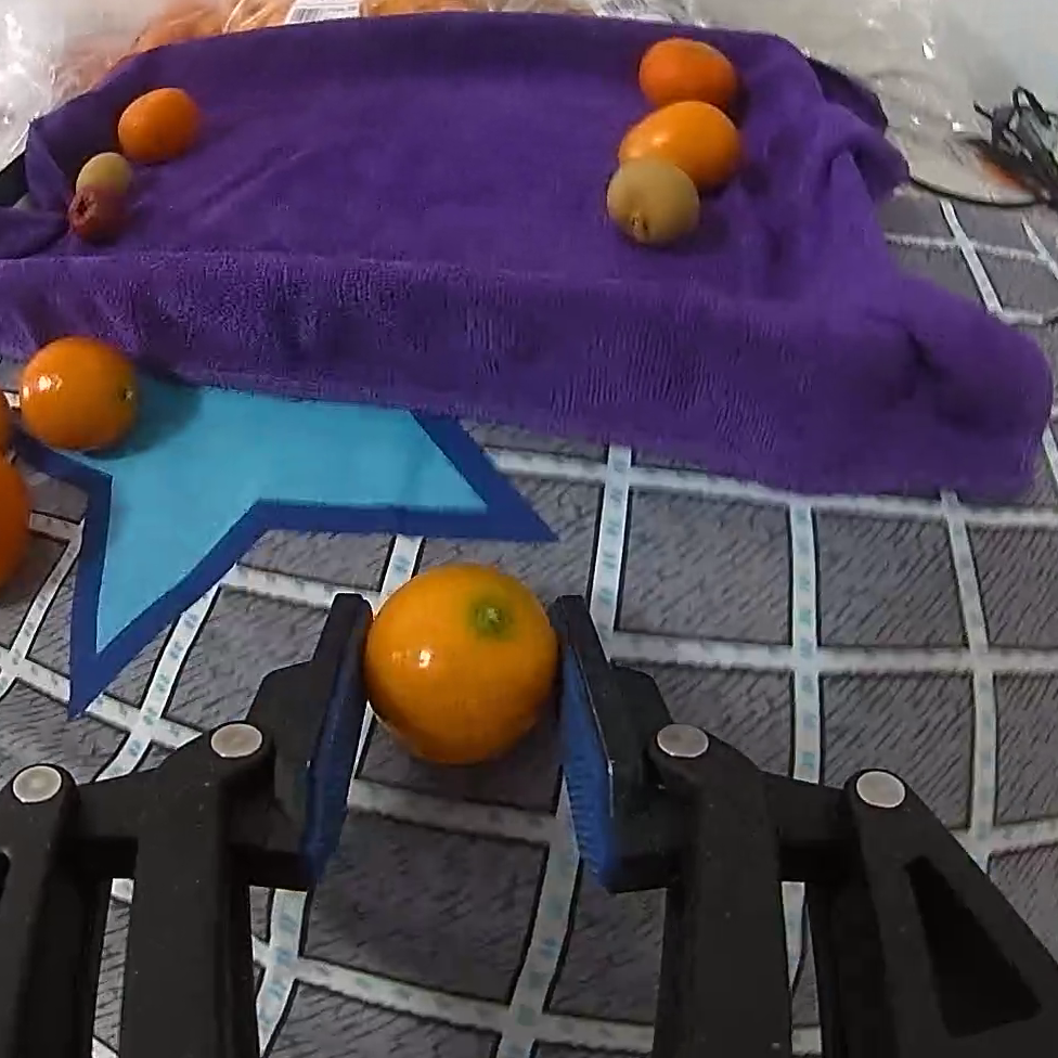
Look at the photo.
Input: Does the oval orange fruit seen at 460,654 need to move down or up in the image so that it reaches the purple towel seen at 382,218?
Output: up
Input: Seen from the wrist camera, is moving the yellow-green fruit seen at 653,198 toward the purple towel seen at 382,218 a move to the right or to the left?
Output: left
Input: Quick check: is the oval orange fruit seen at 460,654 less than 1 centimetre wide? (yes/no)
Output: no
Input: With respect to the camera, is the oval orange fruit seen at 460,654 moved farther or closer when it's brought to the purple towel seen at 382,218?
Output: farther
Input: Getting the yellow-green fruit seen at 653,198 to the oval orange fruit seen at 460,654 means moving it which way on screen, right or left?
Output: left
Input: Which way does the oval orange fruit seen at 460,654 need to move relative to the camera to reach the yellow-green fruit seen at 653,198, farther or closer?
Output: farther
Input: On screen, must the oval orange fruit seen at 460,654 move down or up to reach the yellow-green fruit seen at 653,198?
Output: up
